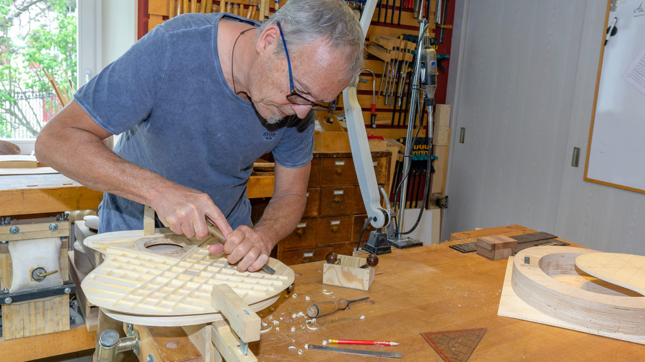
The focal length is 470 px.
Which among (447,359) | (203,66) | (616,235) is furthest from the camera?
(616,235)

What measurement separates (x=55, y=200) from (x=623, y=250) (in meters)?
3.34

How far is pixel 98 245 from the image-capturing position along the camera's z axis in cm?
125

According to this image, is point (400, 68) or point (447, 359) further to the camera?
point (400, 68)

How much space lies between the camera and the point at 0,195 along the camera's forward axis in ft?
5.68

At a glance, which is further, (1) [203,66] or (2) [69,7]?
(2) [69,7]

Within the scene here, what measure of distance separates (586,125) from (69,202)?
3313mm

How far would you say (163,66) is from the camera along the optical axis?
1.29m

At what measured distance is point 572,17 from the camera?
3.46 m

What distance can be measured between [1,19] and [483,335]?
357 cm

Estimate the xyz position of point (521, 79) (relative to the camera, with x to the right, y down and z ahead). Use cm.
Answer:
(166, -85, 389)

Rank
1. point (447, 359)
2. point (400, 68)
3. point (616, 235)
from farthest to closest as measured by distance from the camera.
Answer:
1. point (400, 68)
2. point (616, 235)
3. point (447, 359)

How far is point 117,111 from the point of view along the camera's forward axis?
1.23m

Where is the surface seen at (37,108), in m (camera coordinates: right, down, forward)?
(-2.09, -0.53, 3.42)

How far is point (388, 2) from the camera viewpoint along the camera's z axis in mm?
4172

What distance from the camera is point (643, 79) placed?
2924 millimetres

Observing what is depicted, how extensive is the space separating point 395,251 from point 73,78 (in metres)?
2.87

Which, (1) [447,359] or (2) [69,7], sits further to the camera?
(2) [69,7]

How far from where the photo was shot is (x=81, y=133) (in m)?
1.21

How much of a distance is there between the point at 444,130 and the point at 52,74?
11.1 ft

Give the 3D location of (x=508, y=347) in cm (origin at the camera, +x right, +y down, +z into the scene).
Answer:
(48, 43, 120)

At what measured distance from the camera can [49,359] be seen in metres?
2.65

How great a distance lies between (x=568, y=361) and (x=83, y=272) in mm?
1967
